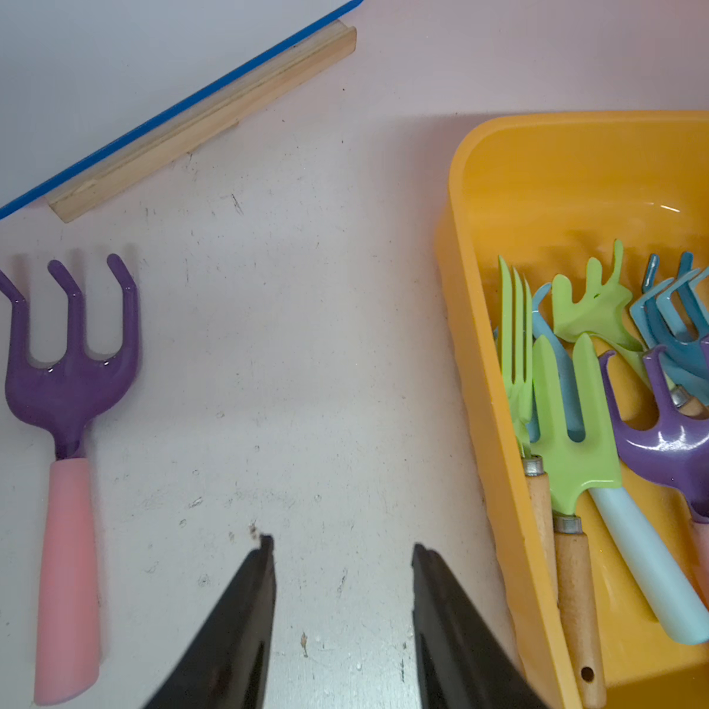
Prompt: How far off are the gripper fingertips from the pink handle seen at (68, 641)? Roughly is fine.
Response: 175 millimeters

